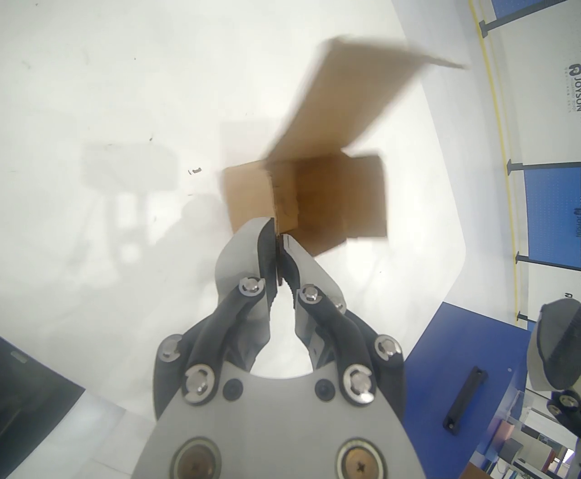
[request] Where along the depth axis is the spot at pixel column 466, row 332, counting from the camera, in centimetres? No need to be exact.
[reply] Estimated at 49 centimetres.
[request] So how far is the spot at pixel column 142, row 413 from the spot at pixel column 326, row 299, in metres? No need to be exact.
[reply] About 0.25 metres apart.
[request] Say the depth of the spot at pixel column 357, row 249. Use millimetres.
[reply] Depth: 326 millimetres.
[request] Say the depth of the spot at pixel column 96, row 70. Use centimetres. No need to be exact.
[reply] Looks like 16 centimetres.
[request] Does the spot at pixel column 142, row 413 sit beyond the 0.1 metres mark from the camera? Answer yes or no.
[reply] Yes.
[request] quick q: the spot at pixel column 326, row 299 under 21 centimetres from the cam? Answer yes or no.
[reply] Yes.
